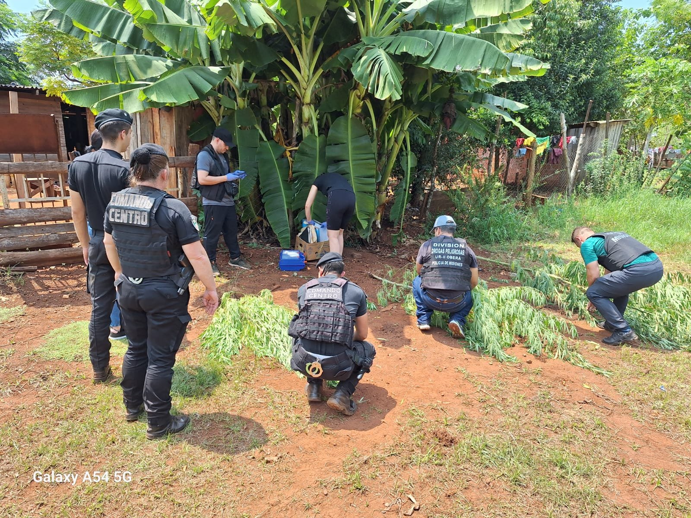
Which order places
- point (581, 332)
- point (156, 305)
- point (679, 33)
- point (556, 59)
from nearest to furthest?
point (156, 305), point (581, 332), point (556, 59), point (679, 33)

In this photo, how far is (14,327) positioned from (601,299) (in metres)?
6.54

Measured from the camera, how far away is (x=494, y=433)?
338 cm

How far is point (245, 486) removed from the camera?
2824mm

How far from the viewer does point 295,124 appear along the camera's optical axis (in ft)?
25.1

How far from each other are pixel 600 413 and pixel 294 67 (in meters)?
6.24

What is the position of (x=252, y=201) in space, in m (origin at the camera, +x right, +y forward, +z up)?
(-1.66, 7.90, 1.03)

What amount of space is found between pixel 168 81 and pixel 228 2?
4.13 ft

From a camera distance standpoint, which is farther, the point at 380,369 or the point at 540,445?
the point at 380,369

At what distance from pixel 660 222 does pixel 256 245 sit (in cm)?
892

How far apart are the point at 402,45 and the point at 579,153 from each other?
7.97m

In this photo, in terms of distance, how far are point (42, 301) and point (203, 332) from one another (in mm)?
2322

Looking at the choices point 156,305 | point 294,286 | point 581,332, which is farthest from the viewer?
point 294,286

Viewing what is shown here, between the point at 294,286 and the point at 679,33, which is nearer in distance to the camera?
the point at 294,286

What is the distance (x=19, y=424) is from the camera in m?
3.28

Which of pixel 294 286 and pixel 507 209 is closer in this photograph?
pixel 294 286

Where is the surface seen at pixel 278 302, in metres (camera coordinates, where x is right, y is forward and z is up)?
(-0.87, 5.72, -0.56)

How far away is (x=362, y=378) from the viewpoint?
4.16 meters

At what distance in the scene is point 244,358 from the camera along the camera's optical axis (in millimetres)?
4320

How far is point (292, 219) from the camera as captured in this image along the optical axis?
25.4 ft

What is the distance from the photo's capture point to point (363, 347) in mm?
3658

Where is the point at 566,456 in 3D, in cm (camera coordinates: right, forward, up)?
(157, 315, -141)

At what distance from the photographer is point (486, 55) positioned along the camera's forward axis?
5.93 m
